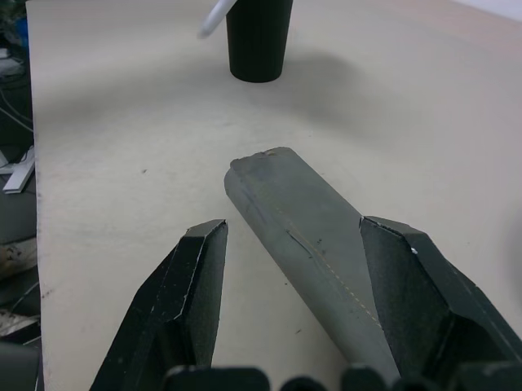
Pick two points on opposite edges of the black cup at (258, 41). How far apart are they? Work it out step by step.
True size ≈ 5.8 cm
Edges: (227, 41), (286, 41)
Size in the image = 286 − 227 = 59 px
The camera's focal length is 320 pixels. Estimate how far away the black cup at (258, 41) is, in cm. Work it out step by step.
Distance from the camera = focal length × true size ÷ size in the image = 320 × 5.8 ÷ 59 = 31.5 cm
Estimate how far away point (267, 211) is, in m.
0.169
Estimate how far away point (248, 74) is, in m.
0.328
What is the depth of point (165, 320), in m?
0.061
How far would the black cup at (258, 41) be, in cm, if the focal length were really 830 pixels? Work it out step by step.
Distance from the camera = focal length × true size ÷ size in the image = 830 × 5.8 ÷ 59 = 81.6 cm
